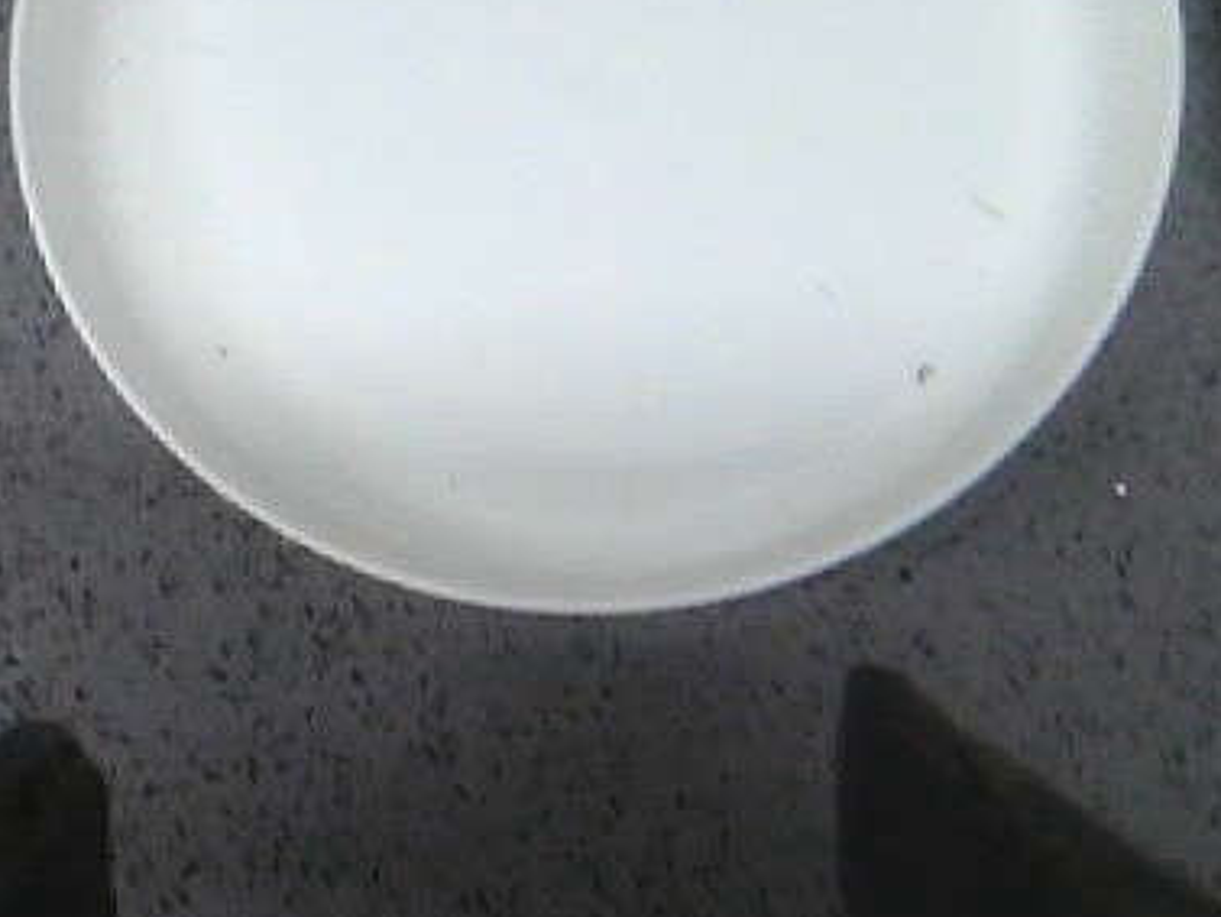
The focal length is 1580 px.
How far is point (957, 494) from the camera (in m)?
0.245
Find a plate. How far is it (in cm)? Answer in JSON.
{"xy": [597, 137], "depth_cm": 26.2}
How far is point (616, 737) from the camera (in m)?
0.239
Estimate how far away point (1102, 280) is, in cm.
23.6
